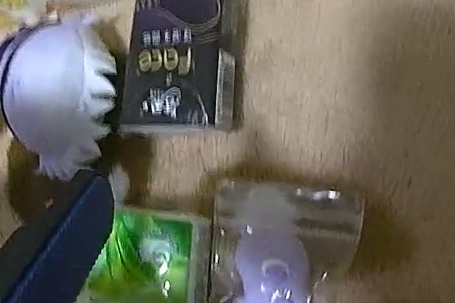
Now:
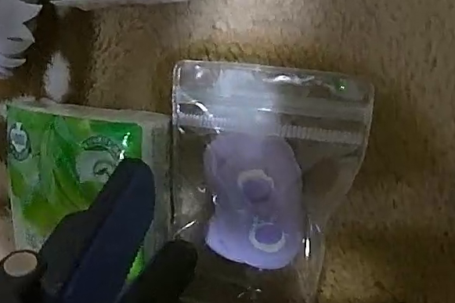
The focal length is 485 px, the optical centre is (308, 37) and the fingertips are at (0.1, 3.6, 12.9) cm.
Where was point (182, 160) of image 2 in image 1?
[219, 251]
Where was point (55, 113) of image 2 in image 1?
[123, 211]
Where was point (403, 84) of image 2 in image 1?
[386, 198]
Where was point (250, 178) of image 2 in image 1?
[271, 265]
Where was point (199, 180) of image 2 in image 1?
[232, 267]
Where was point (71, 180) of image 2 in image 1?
[134, 260]
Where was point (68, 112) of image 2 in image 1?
[131, 210]
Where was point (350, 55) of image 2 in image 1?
[347, 177]
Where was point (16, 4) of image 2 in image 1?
[88, 125]
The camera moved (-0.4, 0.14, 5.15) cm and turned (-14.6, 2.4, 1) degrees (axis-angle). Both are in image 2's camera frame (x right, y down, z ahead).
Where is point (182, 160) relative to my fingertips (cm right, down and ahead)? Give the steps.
In image 1: (219, 251)
Lens distortion: too large to triangulate
Depth ~ 14.0 cm
Right of the camera ~ -3.8 cm
Down from the camera ~ 3.7 cm
From the fingertips = (right, down, depth) - fingertips = (-3.8, 3.7, 14.0) - (0.1, 3.6, 12.9) = (-3.9, 0.1, 1.1) cm
Would closing now pinch that exact spot? maybe
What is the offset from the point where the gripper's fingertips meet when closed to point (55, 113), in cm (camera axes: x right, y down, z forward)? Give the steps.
In image 1: (123, 211)
Lens distortion: too large to triangulate
Depth ~ 12.8 cm
Right of the camera ~ -7.5 cm
Down from the camera ~ 2.3 cm
From the fingertips = (right, down, depth) - fingertips = (-7.5, 2.3, 12.8) - (0.1, 3.6, 12.9) = (-7.6, -1.3, -0.1) cm
Would closing now pinch that exact spot? no
